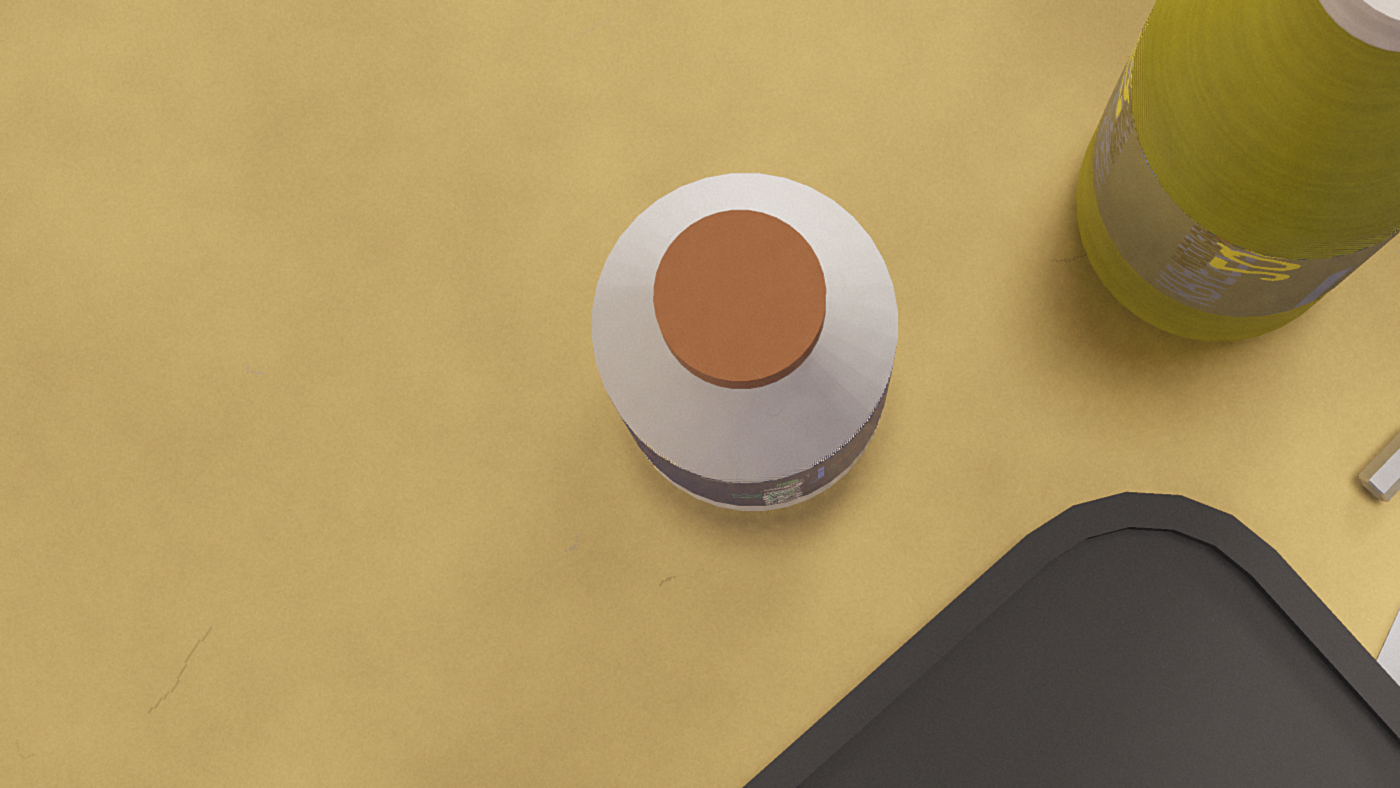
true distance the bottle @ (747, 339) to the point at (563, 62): 15 centimeters
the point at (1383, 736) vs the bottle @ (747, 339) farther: the point at (1383, 736)
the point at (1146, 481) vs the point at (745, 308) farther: the point at (1146, 481)
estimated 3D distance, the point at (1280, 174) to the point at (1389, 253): 16 centimeters
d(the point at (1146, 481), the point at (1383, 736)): 7 centimeters
